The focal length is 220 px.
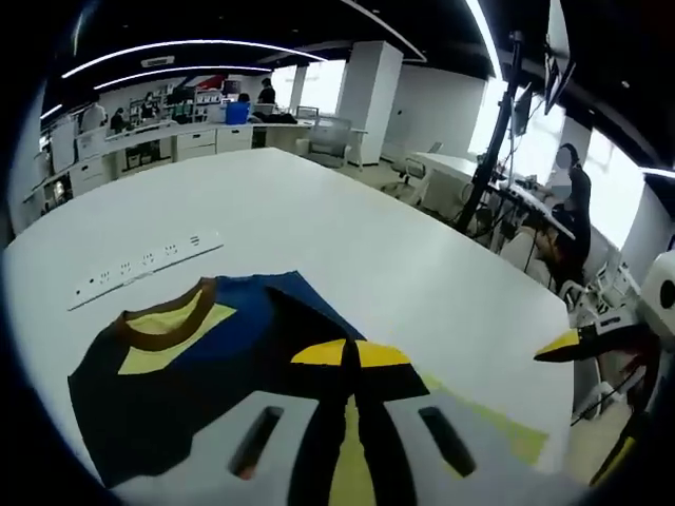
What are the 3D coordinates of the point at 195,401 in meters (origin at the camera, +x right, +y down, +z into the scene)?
(-0.119, 0.121, 0.112)

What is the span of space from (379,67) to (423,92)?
4.181 feet

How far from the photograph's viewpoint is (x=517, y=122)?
0.915m

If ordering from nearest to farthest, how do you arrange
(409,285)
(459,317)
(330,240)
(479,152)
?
(459,317)
(409,285)
(330,240)
(479,152)

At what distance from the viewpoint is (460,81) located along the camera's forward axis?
3242 mm

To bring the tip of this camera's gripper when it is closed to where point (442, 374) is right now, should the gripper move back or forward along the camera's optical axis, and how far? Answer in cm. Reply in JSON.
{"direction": "forward", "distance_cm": 5.9}

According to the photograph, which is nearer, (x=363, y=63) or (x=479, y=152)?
(x=363, y=63)

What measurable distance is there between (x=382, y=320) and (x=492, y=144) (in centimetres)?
69.0

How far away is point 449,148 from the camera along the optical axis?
3.968 m

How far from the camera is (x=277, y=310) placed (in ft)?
0.691

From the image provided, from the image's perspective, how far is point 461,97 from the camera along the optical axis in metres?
3.391

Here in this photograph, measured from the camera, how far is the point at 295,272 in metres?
0.266

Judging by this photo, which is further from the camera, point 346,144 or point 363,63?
point 363,63

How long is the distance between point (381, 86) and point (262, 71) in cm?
446.4

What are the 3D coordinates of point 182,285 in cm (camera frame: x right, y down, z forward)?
(-19.4, 4.4, 20.8)

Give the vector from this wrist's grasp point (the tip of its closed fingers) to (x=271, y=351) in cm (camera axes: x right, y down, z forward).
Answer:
(-6.4, 4.0, 4.7)

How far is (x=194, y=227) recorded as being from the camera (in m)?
0.304

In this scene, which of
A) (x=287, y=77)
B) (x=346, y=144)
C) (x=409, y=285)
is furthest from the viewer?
(x=287, y=77)

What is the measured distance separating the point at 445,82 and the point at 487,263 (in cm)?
502.6

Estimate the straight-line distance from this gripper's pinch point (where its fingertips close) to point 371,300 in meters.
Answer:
0.137

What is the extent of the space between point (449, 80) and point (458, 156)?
176.7cm

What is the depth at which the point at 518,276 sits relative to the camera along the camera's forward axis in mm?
374

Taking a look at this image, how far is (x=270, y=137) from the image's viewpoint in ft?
9.805

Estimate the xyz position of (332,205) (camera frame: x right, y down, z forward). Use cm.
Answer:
(-3.1, -9.0, 46.3)

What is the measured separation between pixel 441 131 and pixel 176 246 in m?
4.960

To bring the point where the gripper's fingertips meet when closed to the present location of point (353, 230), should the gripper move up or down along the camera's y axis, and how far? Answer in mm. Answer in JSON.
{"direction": "up", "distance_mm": 81}

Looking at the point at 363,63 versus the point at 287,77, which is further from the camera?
the point at 287,77
